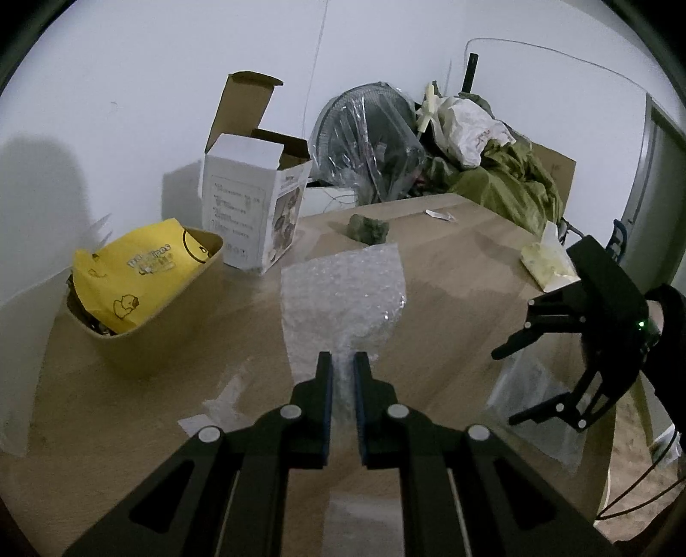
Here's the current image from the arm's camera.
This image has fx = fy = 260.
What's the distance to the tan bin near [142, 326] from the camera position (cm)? Roughly 14.1 centimeters.
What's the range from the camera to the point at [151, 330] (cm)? Roughly 15.3 centimeters.
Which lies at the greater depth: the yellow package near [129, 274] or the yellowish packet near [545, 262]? The yellowish packet.
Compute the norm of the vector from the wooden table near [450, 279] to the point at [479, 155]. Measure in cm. Roughly 75.4 centimeters.
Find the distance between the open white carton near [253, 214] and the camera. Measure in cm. Roughly 24.9 centimeters.
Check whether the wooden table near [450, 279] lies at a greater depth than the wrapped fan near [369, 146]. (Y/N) N.
